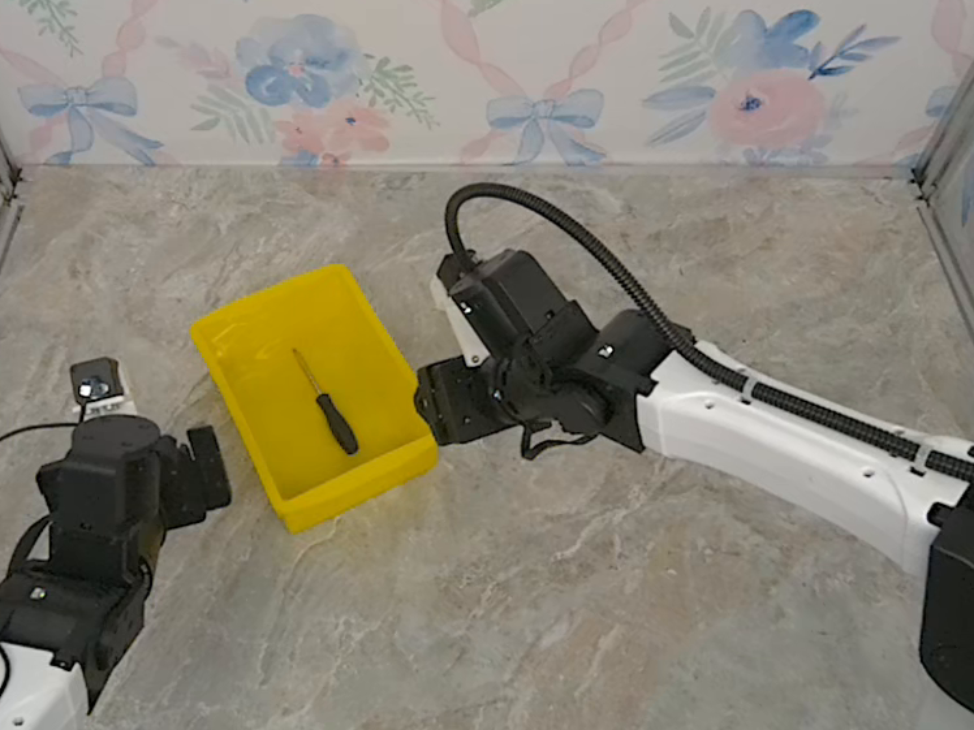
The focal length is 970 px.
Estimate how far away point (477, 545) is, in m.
0.922
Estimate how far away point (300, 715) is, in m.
0.828
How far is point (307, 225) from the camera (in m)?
1.179
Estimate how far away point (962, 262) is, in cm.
119.4
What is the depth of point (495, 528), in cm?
93.4
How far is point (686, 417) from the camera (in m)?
0.573
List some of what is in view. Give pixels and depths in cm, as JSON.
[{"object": "black handle screwdriver", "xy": [343, 431], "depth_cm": 97.7}]
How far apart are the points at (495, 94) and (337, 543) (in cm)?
56.3
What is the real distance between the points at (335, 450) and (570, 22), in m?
0.541
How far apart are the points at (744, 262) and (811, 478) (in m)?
0.649
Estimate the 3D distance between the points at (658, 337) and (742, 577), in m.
0.429
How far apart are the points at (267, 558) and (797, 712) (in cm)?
48.4
